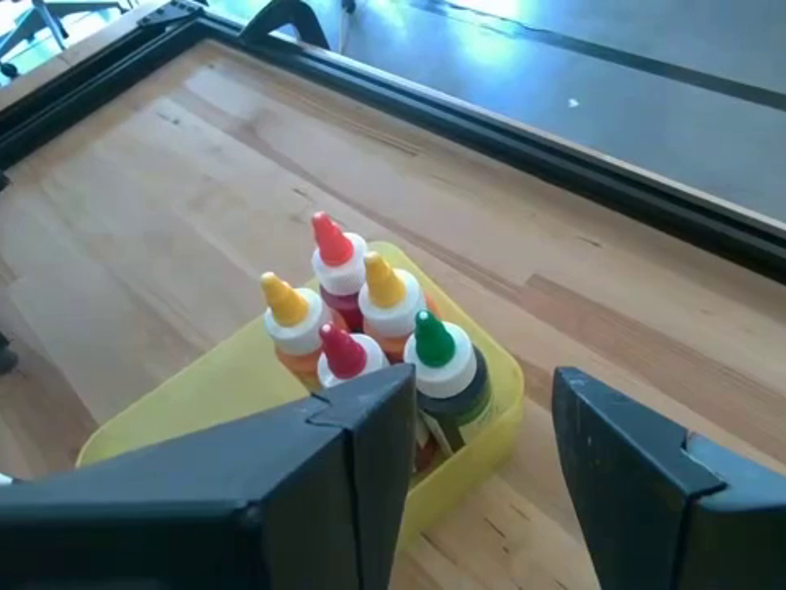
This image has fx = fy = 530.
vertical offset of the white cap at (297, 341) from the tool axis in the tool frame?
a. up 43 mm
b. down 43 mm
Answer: b
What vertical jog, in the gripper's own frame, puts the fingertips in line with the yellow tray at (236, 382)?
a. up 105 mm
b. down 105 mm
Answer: b
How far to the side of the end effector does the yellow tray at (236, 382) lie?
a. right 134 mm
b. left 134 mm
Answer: b
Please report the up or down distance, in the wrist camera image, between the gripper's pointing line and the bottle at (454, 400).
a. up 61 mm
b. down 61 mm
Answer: b
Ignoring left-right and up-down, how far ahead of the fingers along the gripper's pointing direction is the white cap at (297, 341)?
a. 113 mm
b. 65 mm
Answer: a
